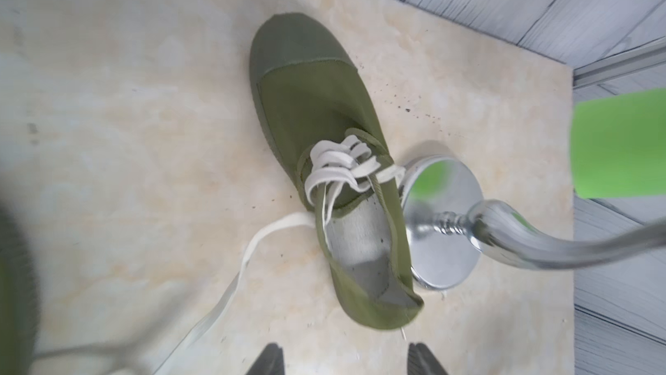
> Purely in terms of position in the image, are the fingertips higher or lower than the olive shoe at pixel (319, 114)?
The fingertips are lower in the image.
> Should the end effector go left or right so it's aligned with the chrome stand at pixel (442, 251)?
Right, that's it.
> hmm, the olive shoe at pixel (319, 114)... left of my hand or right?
Left, judging by the image.
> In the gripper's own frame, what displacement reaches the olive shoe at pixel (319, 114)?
The fingertips will meet the olive shoe at pixel (319, 114) after a gripper-frame move of 14 millimeters to the left, 45 millimeters up and 149 millimeters forward.
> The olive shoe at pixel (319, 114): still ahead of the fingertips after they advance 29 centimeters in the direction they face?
no
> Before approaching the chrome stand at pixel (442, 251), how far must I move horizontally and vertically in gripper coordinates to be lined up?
Go 113 millimeters to the right and 98 millimeters down.
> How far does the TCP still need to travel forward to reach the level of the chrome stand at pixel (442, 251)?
About 180 millimeters, forward only.
